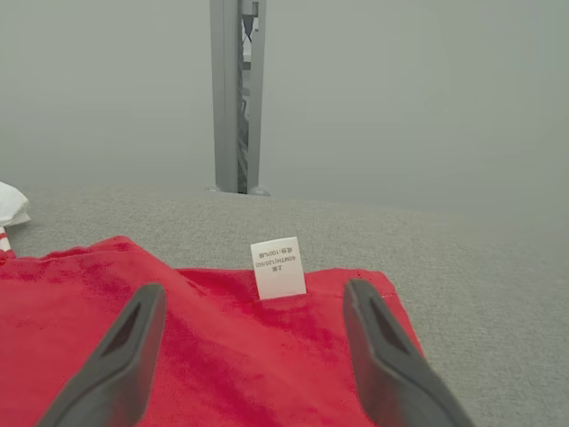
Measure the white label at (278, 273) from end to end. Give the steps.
Actual span ≈ 2.9 cm
Endpoints: (274, 240), (282, 295)
Span in the image = √((282 − 274)² + (295 − 240)²) = 56 px
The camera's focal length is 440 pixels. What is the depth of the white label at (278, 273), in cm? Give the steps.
Distance = focal length × actual span ÷ span in the image = 440 × 2.9 ÷ 56 = 22.8 cm
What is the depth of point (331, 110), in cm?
60.8
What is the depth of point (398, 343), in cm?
8.5
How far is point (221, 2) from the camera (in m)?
0.56
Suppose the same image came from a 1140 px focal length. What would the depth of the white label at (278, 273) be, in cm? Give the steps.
Distance = focal length × actual span ÷ span in the image = 1140 × 2.9 ÷ 56 = 59.0 cm
